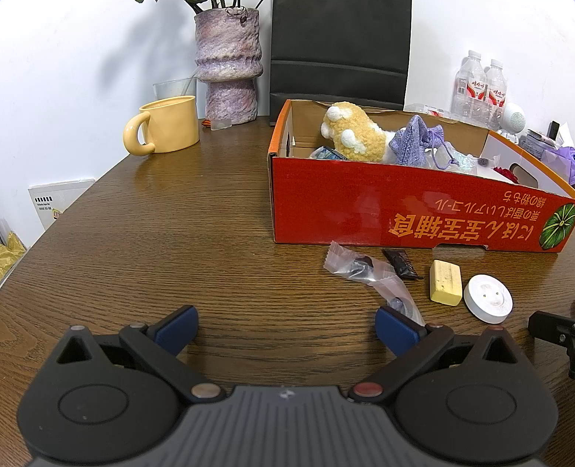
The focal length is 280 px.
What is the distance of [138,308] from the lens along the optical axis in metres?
0.157

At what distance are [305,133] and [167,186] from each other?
0.201 m

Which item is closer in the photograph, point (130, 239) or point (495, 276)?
point (495, 276)

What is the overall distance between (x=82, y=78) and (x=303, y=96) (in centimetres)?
61.9

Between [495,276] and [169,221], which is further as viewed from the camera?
[169,221]

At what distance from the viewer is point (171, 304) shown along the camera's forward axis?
162mm

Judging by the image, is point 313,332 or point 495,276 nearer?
point 313,332

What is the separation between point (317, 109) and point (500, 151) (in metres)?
0.283

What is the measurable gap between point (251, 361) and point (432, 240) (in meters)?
0.162

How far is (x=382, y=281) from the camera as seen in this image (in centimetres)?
16.9

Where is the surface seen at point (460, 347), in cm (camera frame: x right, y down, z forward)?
(6.0, 3.9, 7.7)

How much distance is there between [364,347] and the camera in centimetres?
13.9

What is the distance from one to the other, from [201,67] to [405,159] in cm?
44.3

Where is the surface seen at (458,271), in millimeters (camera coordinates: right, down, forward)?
(121, 26, 168)

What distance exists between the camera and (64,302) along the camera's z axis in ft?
0.506

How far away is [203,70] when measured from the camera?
434 mm

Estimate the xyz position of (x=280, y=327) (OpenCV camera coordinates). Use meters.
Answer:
(-0.004, 0.053, 0.151)

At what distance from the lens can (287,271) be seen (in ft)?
0.616

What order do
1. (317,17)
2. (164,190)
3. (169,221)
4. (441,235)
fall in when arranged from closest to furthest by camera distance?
(441,235) → (169,221) → (164,190) → (317,17)

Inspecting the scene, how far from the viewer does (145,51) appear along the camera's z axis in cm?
49.6

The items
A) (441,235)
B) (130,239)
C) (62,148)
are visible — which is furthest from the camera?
(62,148)

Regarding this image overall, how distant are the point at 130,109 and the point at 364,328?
727 mm

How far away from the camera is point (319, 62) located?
42.3 cm
